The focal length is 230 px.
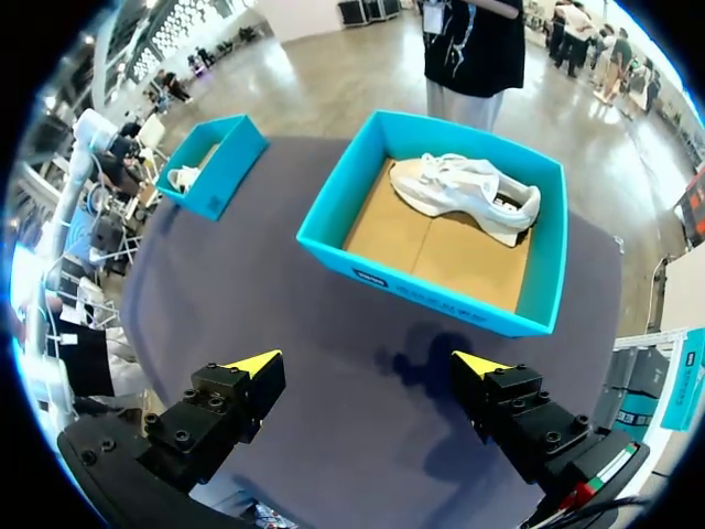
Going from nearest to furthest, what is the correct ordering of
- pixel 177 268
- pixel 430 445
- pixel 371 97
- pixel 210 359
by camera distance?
pixel 430 445, pixel 210 359, pixel 177 268, pixel 371 97

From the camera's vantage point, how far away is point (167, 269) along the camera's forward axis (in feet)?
1.864

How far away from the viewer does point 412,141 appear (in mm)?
413

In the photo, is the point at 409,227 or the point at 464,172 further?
the point at 409,227

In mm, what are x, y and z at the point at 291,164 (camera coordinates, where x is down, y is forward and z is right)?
(-289, 561, -209)

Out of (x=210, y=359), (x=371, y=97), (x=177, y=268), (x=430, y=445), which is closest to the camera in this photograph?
(x=430, y=445)

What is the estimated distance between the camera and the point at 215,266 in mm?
516

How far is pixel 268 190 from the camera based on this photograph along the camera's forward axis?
1.801 ft

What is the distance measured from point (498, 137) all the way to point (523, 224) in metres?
0.159

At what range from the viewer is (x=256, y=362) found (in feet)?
0.316

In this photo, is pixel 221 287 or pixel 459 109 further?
pixel 459 109

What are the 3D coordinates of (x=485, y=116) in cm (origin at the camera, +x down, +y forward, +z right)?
(-51.7, 57.5, 39.2)

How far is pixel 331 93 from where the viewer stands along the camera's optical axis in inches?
75.59

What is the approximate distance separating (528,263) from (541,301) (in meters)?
0.124

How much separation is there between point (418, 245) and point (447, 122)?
238 millimetres

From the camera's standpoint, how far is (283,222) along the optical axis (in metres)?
0.506

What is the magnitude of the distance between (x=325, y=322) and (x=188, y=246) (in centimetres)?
53.4

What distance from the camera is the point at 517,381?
2.61 inches

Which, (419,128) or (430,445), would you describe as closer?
(430,445)

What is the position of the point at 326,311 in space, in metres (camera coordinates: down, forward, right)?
(0.076, 0.427, -0.078)

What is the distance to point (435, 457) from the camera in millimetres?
308

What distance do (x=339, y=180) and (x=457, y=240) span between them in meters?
0.239

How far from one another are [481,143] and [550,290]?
276 millimetres
